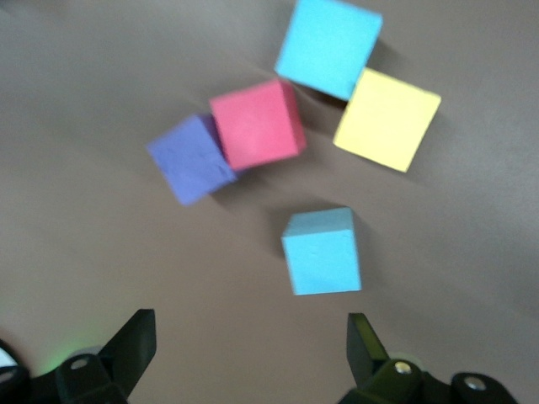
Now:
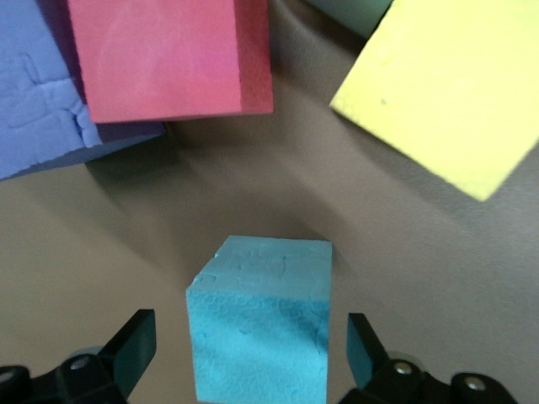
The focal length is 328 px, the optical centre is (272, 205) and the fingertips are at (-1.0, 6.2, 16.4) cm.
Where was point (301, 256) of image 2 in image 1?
[333, 216]
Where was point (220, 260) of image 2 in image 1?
[293, 225]
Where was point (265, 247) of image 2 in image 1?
[314, 216]
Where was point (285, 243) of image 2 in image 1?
[324, 212]
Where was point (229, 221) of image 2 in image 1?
[291, 208]
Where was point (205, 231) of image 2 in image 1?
[279, 214]
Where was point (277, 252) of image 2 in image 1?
[321, 216]
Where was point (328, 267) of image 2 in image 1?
[348, 217]
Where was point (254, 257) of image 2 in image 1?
[310, 220]
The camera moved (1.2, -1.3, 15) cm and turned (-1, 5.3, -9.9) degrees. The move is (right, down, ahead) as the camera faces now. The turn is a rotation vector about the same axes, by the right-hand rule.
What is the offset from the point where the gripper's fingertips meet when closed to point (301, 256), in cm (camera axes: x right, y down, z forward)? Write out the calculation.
Same point in image 1: (333, 216)
Lens distortion: small
Without the rotation = (333, 216) rotated by (1, -5.3, 9.9) degrees = (300, 218)
Shift in y = 218 − 256 = -38 px
Pixels from centre = 218 − 205 = 13 px
Depth = (focal length × move down − pixels from centre × move ahead) ÷ shift = (328 × (-1.3) − 13 × 15) ÷ (-38) = (-426.4 − 195) ÷ (-38) = -621.4 ÷ (-38) = 16.4 cm
Right of the camera = (x − centre x) × depth ÷ focal length = (301 − 272) × 16.4 ÷ 328 = 1.4 cm
Down from the camera = (y − centre y) × depth ÷ focal length = (256 − 205) × 16.4 ÷ 328 = 2.5 cm
From the fingertips = (right, down, depth) − fingertips = (1.4, 2.5, 16.4) − (-1.0, 6.2, 16.4) = (2.4, -3.7, 0.0) cm
Would the fingertips close on that exact spot? no
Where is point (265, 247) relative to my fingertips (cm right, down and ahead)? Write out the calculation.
Same point in image 1: (314, 216)
Lens distortion: small
Without the rotation = (314, 216) rotated by (1, -5.3, 9.9) degrees = (282, 215)
Shift in y = 215 − 247 = -32 px
Pixels from centre = 215 − 205 = 10 px
Depth = (focal length × move down − pixels from centre × move ahead) ÷ shift = (328 × (-1.3) − 10 × 15) ÷ (-32) = (-426.4 − 150) ÷ (-32) = -576.4 ÷ (-32) = 18.0 cm
Right of the camera = (x − centre x) × depth ÷ focal length = (265 − 272) × 18.0 ÷ 328 = -0.4 cm
Down from the camera = (y − centre y) × depth ÷ focal length = (247 − 205) × 18.0 ÷ 328 = 2.3 cm
From the fingertips = (right, down, depth) − fingertips = (-0.4, 2.3, 18.0) − (-1.0, 6.2, 16.4) = (0.6, -3.9, 1.6) cm
Would the fingertips close on that exact spot? no
